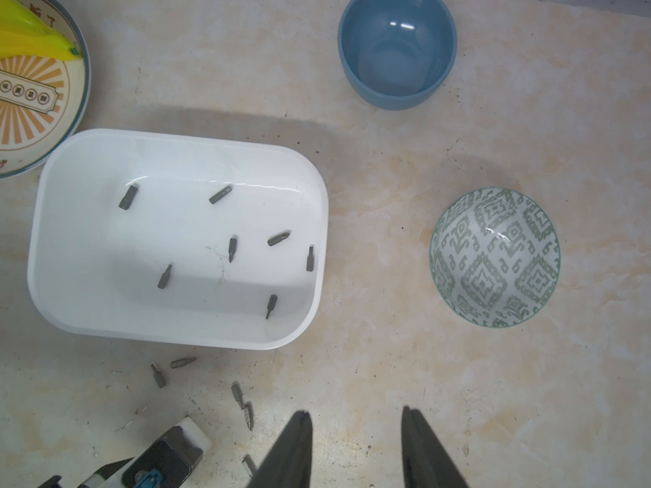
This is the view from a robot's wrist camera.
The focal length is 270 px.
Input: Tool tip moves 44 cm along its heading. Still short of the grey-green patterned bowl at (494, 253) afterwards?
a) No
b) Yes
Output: a) No
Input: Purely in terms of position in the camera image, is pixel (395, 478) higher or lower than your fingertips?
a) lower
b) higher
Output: a) lower
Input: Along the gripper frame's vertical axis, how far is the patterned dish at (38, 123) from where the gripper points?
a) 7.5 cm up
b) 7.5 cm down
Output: a) 7.5 cm up
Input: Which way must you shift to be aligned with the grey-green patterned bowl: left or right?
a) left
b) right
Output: b) right
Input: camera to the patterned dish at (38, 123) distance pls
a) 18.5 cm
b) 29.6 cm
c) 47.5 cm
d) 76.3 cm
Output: b) 29.6 cm
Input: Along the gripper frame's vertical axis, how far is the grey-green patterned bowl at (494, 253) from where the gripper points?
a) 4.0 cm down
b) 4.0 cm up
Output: a) 4.0 cm down
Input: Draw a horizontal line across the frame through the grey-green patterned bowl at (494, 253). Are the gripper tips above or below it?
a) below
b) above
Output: a) below
